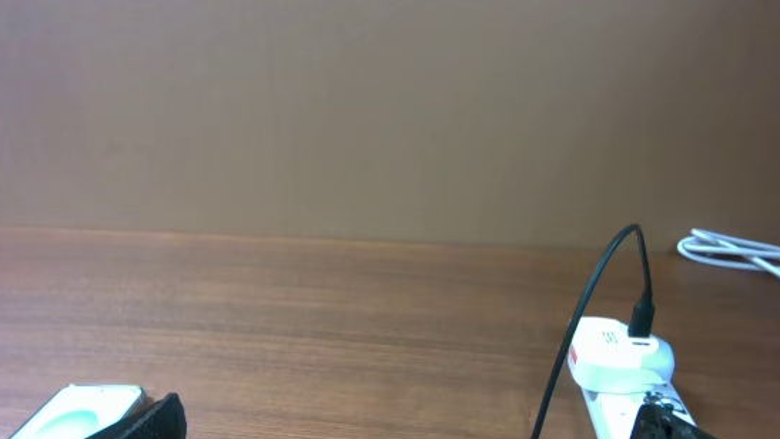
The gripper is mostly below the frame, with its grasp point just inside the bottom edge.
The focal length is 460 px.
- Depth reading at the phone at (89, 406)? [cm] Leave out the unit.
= 34.2
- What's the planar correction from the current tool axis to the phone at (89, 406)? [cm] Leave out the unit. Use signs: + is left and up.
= (+24.0, -17.4)
